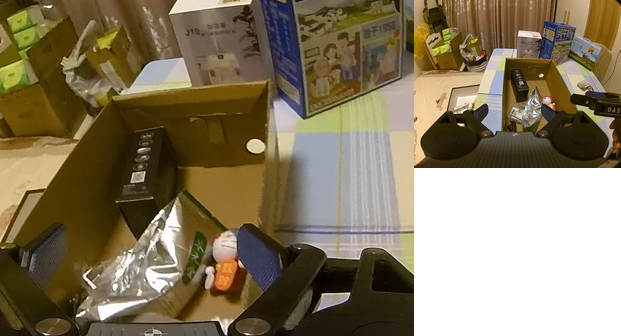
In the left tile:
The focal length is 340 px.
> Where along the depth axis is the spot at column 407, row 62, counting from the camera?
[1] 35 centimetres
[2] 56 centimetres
[2]
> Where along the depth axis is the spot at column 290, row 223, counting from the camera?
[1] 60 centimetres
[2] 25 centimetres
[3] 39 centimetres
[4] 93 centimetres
[3]
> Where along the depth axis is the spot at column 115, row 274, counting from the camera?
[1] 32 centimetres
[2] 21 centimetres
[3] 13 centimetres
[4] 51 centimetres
[1]
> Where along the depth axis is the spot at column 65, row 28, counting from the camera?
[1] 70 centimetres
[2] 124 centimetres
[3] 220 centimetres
[2]
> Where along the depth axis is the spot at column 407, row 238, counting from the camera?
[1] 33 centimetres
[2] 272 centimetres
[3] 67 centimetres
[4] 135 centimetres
[1]
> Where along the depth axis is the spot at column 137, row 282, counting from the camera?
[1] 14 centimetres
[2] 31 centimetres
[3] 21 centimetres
[2]
